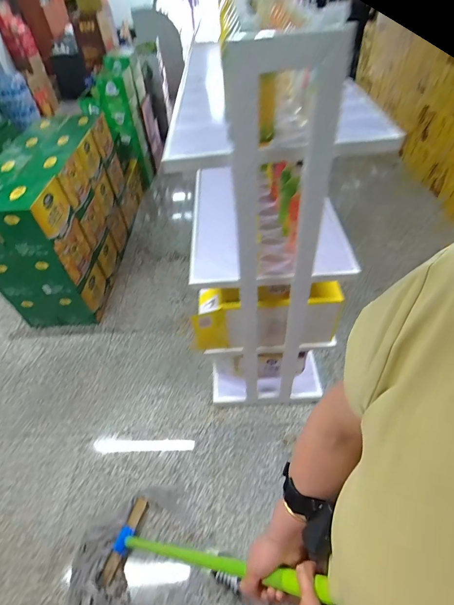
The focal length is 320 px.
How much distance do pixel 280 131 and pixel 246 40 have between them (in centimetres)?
18.3

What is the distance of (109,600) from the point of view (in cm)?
105.9

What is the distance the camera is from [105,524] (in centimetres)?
119.2

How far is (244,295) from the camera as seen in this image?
1.006 meters

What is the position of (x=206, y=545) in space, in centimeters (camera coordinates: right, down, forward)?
(-7.2, 87.0, 116.2)

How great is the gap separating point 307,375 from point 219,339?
0.610m

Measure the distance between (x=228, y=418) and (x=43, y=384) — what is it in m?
0.985

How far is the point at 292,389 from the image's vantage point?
4.916ft

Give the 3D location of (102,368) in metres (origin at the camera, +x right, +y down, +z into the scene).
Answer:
(-0.663, 0.354, 1.727)

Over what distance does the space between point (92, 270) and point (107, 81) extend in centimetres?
149.7

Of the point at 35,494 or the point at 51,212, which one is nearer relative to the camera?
the point at 35,494

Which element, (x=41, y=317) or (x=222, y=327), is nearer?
(x=222, y=327)

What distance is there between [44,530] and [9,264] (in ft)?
3.807

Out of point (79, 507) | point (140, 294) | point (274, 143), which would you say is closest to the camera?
point (274, 143)

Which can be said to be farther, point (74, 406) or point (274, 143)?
point (74, 406)

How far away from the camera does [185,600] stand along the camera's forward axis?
3.517 feet

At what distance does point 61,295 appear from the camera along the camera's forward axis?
1.748 meters

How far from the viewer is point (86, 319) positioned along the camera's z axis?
1.881m

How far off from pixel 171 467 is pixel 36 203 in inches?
49.91

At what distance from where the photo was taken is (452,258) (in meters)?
0.203

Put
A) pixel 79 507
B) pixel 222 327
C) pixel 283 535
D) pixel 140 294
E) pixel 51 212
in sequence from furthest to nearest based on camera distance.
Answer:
pixel 140 294 > pixel 51 212 > pixel 79 507 > pixel 222 327 > pixel 283 535

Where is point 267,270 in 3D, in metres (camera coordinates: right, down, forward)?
(0.120, -0.094, 0.958)

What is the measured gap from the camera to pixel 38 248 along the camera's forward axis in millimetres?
1504
